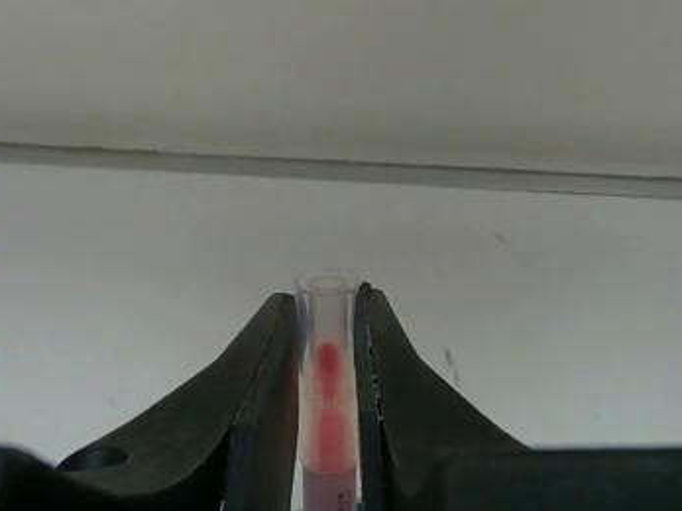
depth check: the spot at x=429, y=270 vs the thin pink pen at x=333, y=460, which is farther
The spot at x=429, y=270
depth from camera for the spot at x=284, y=54
Measure in centimeters.
45.6 cm
The spot at x=559, y=56 is how far from the camera? Measure in centimeters.
41.7 cm
Estimate the camera's range to the spot at x=120, y=114. Measure in centimeters.
53.4 cm
Tell me if the spot at x=496, y=97 is nearer to the camera than 70 cm. (yes/no)
Yes
